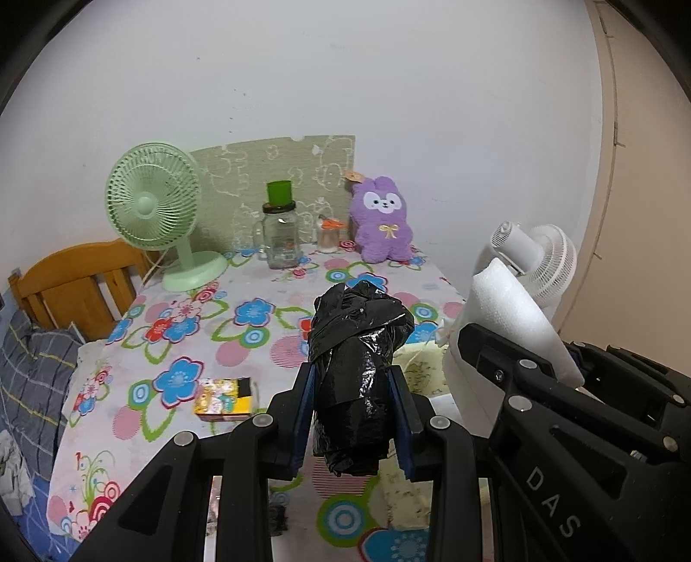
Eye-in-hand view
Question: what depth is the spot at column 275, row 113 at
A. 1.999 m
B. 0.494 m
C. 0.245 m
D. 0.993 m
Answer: B

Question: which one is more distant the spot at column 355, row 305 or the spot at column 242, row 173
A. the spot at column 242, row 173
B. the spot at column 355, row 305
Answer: A

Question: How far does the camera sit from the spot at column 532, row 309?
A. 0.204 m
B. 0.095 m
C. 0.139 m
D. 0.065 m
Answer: B

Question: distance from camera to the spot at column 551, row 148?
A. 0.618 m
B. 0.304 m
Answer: A

